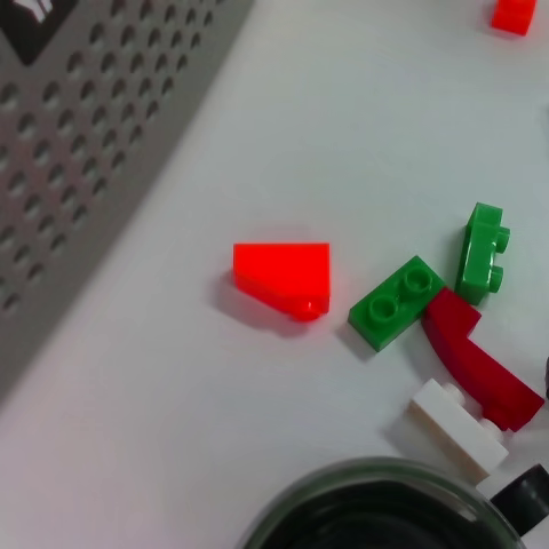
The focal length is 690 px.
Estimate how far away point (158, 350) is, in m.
0.23
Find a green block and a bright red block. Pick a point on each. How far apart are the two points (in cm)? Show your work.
Green block: pixel (384, 313), depth: about 22.5 cm
Bright red block: pixel (286, 275), depth: about 22.3 cm
Gap in the image plane: about 3.4 cm
Depth gap = 22.5 - 22.3 = 0.2 cm
Distance = sqrt(gap in the image plane^2 + depth gap^2) = sqrt(3.4^2 + 0.2^2) = 3.4 cm
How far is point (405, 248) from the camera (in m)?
0.25
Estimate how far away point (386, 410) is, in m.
0.22
